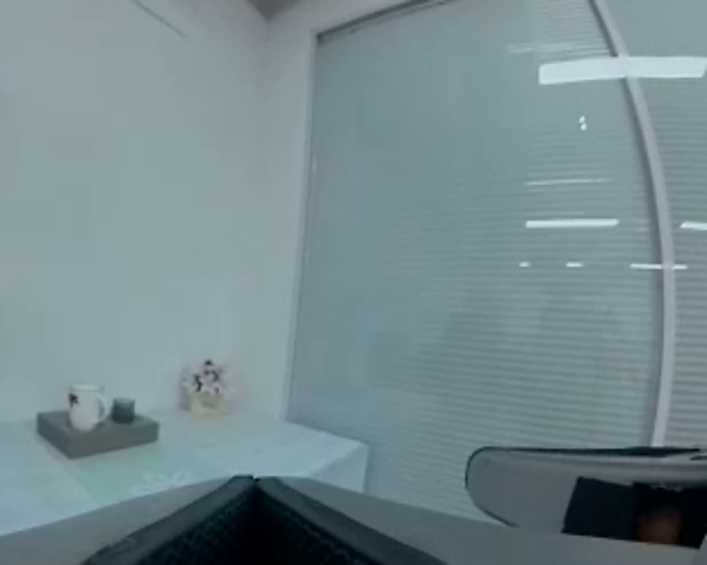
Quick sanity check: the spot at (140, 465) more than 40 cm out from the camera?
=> Yes.
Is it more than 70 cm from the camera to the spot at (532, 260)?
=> Yes.
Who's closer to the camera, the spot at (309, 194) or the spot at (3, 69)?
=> spot at (3, 69)
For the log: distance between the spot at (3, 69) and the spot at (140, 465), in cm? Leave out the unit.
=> 103.3
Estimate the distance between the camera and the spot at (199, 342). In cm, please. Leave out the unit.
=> 112.9
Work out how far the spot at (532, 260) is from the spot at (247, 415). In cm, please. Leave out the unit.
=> 100.2
